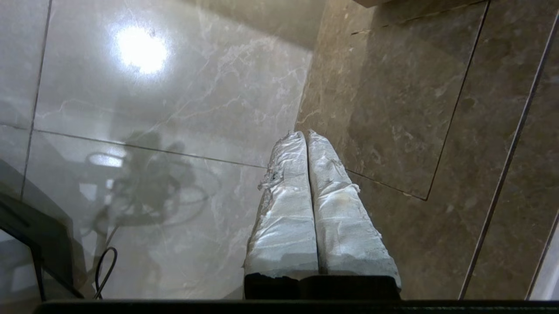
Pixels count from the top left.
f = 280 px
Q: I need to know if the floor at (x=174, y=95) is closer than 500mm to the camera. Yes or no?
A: No
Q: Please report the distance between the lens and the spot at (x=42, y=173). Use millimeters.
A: Approximately 574mm
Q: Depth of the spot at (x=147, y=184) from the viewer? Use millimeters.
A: Approximately 671mm
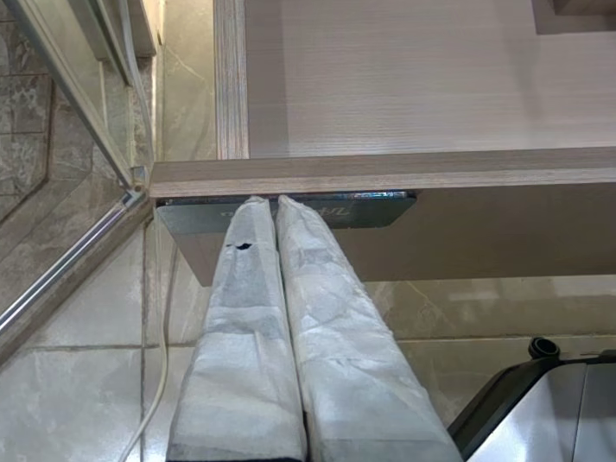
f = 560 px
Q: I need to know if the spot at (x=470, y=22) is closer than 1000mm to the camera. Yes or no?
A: Yes
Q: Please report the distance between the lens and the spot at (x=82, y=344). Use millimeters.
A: Approximately 616mm
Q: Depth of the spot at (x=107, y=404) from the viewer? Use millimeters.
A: Approximately 603mm
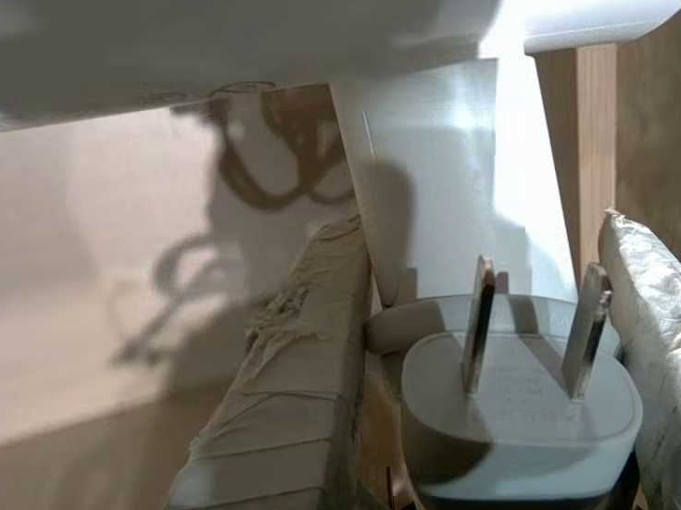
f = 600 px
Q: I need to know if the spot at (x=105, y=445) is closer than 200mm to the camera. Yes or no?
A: No
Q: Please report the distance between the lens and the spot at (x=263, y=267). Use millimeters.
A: Approximately 361mm
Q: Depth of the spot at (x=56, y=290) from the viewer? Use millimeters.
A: Approximately 336mm
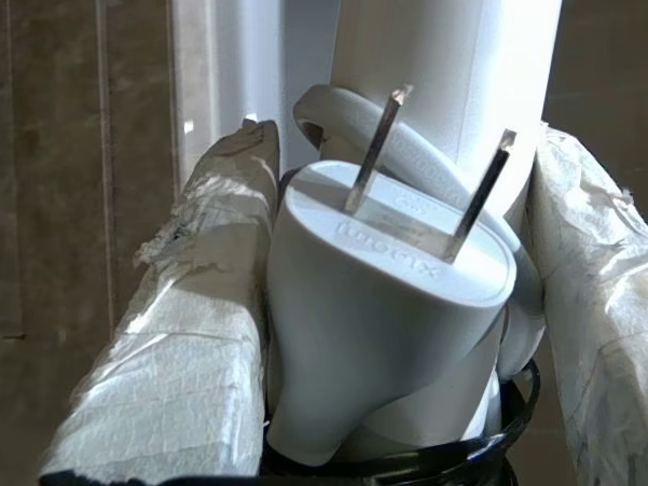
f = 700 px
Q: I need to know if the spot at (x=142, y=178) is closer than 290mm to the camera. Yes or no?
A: No
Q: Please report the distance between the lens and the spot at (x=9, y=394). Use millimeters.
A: Approximately 551mm
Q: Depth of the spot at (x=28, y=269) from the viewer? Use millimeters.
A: Approximately 537mm
